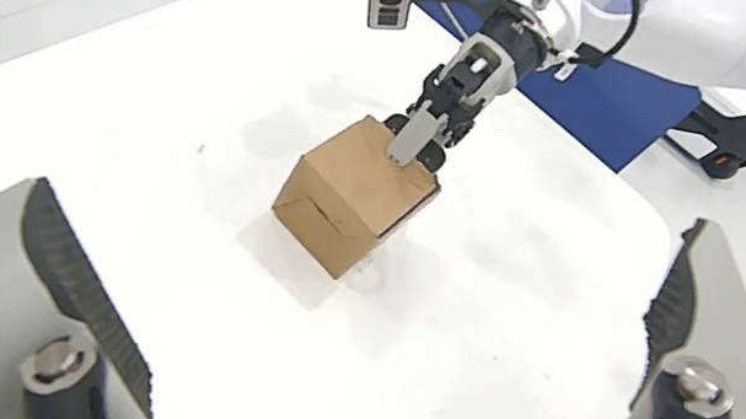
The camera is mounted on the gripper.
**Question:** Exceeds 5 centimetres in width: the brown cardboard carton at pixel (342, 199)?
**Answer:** yes

